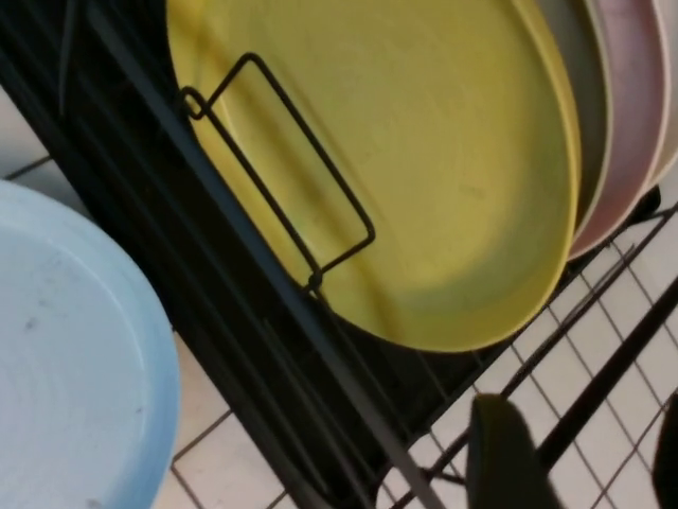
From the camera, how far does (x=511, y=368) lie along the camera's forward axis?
16.59 inches

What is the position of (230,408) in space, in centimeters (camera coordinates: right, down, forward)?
(-5.2, 7.6, 33.3)

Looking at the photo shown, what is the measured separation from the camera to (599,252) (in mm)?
463

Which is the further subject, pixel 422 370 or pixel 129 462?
pixel 422 370

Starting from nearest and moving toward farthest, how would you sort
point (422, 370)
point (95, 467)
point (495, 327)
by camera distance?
1. point (495, 327)
2. point (95, 467)
3. point (422, 370)

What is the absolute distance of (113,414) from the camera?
300 millimetres

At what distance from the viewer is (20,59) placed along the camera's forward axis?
1.014 ft

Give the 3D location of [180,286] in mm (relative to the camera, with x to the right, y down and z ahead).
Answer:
(-75, 12, 322)

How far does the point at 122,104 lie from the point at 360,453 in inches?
8.72

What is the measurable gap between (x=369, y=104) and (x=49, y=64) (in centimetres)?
16.9

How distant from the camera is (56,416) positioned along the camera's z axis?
0.291 metres

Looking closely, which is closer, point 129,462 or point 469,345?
point 469,345

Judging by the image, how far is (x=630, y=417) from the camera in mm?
474

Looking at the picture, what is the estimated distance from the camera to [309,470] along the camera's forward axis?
0.333 meters

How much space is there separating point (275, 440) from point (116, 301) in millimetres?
106

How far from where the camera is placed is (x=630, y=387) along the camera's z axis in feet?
1.576

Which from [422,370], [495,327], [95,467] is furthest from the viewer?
[422,370]

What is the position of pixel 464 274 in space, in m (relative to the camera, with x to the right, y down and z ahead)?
(0.052, 0.005, 0.246)

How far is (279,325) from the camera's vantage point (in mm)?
341

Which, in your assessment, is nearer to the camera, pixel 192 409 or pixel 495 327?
pixel 495 327

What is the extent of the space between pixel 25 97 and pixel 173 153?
7.2 centimetres

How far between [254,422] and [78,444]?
83 millimetres

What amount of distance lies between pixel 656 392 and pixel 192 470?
0.359m
